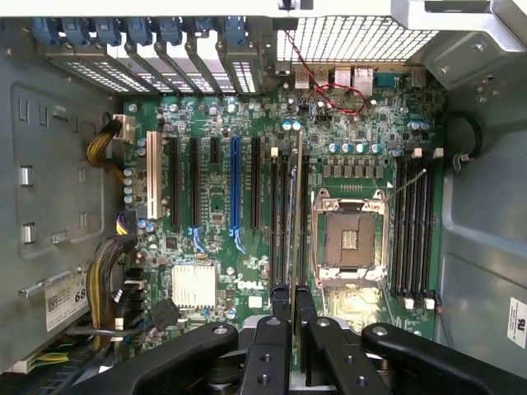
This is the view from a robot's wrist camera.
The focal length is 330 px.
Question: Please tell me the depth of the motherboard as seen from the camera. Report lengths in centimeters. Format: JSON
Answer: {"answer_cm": 32.3}

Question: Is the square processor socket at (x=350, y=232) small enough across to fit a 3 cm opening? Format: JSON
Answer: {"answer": false}

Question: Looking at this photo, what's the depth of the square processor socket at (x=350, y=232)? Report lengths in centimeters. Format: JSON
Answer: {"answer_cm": 32.8}

